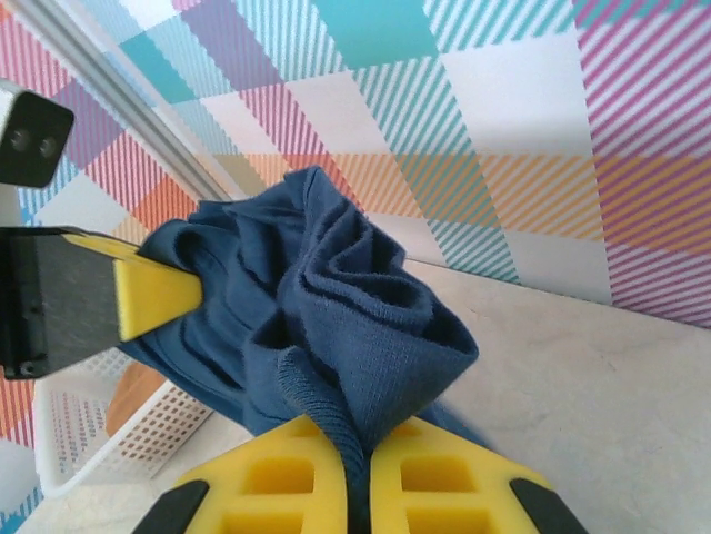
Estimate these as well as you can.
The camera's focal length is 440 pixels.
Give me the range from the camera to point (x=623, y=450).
approx. 32 cm
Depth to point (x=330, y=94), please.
approx. 39 cm
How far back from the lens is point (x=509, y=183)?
approx. 35 cm
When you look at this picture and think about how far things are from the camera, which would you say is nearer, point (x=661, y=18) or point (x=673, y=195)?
point (x=661, y=18)
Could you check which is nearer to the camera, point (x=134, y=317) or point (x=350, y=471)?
point (x=350, y=471)
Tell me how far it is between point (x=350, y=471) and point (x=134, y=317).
approx. 15 cm
